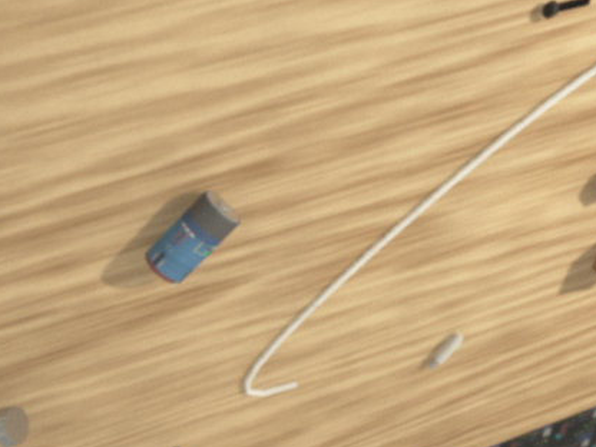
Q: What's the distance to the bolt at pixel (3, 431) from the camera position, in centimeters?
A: It's 24.9 cm away.
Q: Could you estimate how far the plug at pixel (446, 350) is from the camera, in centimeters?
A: Its depth is about 34.6 cm.
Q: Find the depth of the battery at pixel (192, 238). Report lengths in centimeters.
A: About 21.3 cm.
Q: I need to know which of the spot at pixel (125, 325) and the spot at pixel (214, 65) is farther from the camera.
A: My answer is the spot at pixel (125, 325).
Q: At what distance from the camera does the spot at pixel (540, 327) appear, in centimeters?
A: Its depth is about 37.9 cm.
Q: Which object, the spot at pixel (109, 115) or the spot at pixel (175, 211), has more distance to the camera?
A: The farther one is the spot at pixel (175, 211).
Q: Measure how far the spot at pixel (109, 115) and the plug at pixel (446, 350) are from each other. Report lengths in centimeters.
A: Looks like 30.8 cm.
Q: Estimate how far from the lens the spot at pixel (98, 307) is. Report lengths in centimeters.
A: 24.7 cm or so.
